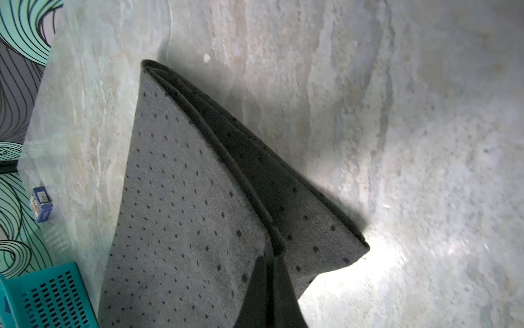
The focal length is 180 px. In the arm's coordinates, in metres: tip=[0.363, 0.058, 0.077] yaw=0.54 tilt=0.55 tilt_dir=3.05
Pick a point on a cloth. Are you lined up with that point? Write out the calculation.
Cloth: pixel (188, 216)
Going straight down, the gripper lands at: (301, 216)
Offset right in the picture ≈ -0.122 m
Offset up in the picture ≈ -0.021 m
Picture right, in the arm's axes = (cos(yaw), sin(yaw)) = (cos(0.54), sin(0.54)) = (0.858, 0.514)
Picture up, in the arm's axes = (-sin(yaw), cos(yaw)) = (-0.514, 0.858)
Move = offset right * picture right + offset up * picture up = -0.122 * (0.858, 0.514) + (-0.021) * (-0.514, 0.858) = (-0.094, -0.081) m
New position = tip + move = (0.363, 0.058) + (-0.094, -0.081) = (0.269, -0.023) m
Distance to move = sqrt((-0.094)^2 + (-0.081)^2) = 0.124 m
Lined up (within 0.02 m)? 0.124 >= 0.02, so no
